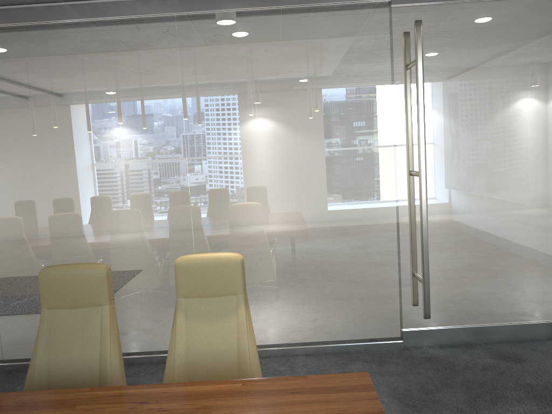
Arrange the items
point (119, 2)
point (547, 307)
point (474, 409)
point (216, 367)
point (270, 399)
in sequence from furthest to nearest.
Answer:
point (547, 307), point (119, 2), point (474, 409), point (216, 367), point (270, 399)

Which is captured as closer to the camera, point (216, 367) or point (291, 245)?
point (216, 367)

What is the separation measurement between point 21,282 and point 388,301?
3.62 metres

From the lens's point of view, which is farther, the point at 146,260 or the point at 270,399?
the point at 146,260

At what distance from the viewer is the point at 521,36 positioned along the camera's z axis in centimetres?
446

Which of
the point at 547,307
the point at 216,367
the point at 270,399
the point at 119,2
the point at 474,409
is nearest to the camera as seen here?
the point at 270,399

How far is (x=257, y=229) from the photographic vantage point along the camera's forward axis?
4632 mm

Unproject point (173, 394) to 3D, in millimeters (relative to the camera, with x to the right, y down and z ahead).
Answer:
(-483, 884, 2250)

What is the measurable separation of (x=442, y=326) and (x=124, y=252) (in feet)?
10.6

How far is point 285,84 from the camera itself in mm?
4487

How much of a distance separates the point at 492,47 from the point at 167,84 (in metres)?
3.07

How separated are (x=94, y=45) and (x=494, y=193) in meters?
4.04

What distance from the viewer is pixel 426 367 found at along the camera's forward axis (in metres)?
4.33

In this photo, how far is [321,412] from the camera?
201 cm

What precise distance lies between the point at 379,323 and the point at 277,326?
101cm

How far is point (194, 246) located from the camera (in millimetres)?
4652

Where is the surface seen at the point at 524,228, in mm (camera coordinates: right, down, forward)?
(2416, 207, 4652)

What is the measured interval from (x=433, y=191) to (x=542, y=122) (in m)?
1.20

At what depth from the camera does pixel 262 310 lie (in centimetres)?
472

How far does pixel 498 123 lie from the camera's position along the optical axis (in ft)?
14.9

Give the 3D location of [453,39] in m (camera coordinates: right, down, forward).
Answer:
(1.66, -1.57, 4.47)

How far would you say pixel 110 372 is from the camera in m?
2.80

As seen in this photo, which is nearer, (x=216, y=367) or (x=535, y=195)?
(x=216, y=367)
